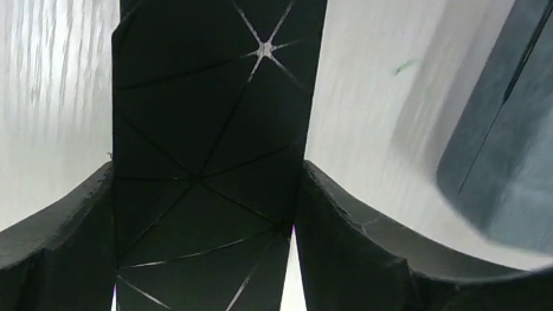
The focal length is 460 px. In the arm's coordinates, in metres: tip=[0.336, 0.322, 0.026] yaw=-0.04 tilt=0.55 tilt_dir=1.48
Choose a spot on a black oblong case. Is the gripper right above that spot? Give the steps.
Black oblong case: pixel (216, 127)
Spot straight below the gripper: (209, 169)
Offset right in the picture ≈ 0.001 m
Offset up in the picture ≈ 0.023 m
Picture right, in the arm's axes = (cos(yaw), sin(yaw)) = (cos(-0.04), sin(-0.04)) = (0.999, -0.040)
Picture up, in the arm's axes = (-sin(yaw), cos(yaw)) = (0.040, 0.999)
Move = offset right · picture right + offset up · picture up = 0.001 · (0.999, -0.040) + 0.023 · (0.040, 0.999) = (0.002, 0.023) m
New position = tip + move = (0.336, 0.322) + (0.002, 0.023) = (0.338, 0.345) m
Length of the move = √(0.002² + 0.023²) = 0.023 m
Lined up (within 0.02 m)? 0.023 ≥ 0.02, so no
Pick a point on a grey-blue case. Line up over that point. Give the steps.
Grey-blue case: pixel (534, 127)
Spot straight below the gripper: (209, 169)
Offset right in the picture ≈ 0.092 m
Offset up in the picture ≈ 0.020 m
Picture right, in the arm's axes = (cos(yaw), sin(yaw)) = (cos(-0.04), sin(-0.04)) = (0.999, -0.040)
Picture up, in the arm's axes = (-sin(yaw), cos(yaw)) = (0.040, 0.999)
Move = offset right · picture right + offset up · picture up = 0.092 · (0.999, -0.040) + 0.020 · (0.040, 0.999) = (0.093, 0.016) m
New position = tip + move = (0.336, 0.322) + (0.093, 0.016) = (0.429, 0.338) m
Length of the move = √(0.093² + 0.016²) = 0.094 m
Lined up before moving (within 0.02 m)? 0.094 ≥ 0.02, so no
